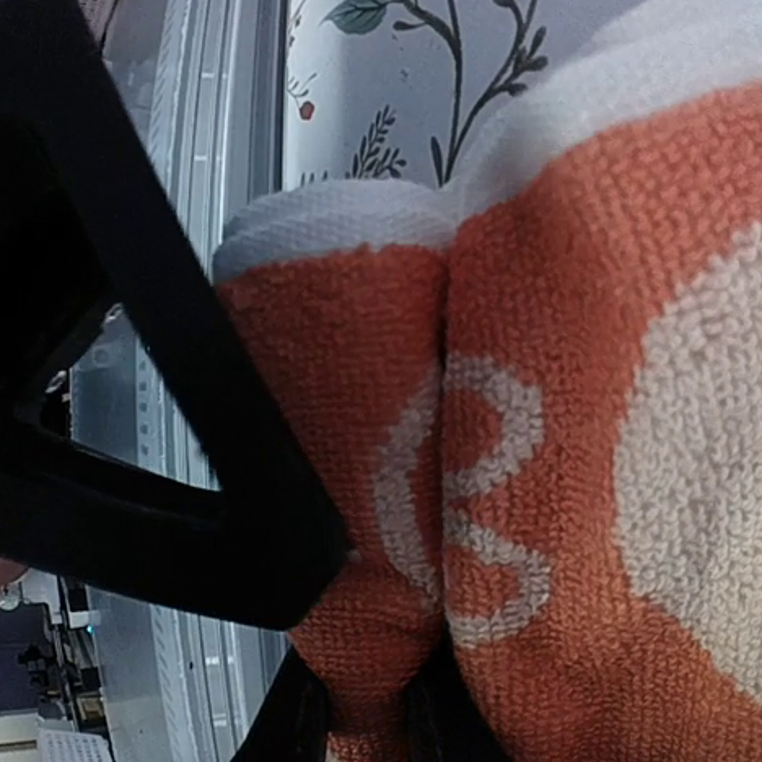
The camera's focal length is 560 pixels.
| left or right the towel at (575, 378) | right |
